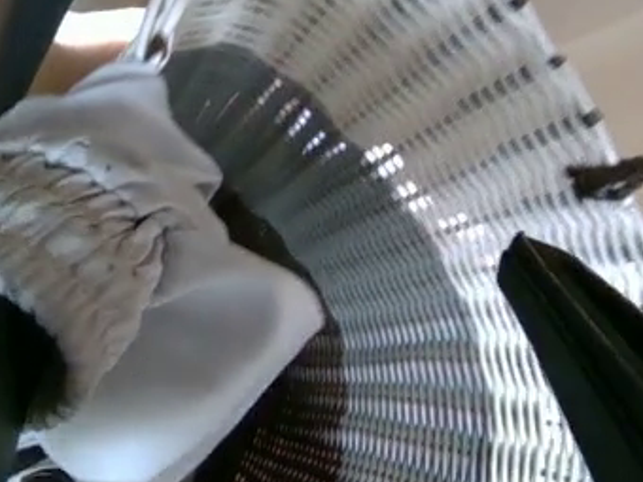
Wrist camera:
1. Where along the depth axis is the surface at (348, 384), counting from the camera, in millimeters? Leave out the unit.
606
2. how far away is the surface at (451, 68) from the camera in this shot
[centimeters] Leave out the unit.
39
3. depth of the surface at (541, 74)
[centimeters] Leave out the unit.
35
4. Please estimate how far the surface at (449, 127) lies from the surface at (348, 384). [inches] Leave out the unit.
11
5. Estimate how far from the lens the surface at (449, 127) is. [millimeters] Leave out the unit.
421
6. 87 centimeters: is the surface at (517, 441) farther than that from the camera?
no
